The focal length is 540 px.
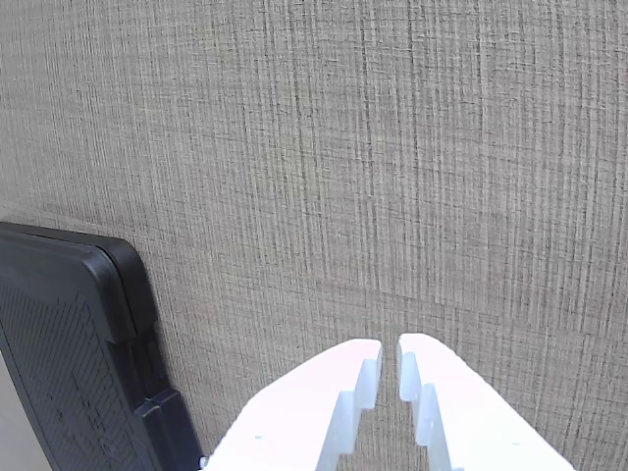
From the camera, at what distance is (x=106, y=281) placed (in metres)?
0.146

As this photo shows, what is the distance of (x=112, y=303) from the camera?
14.8 cm
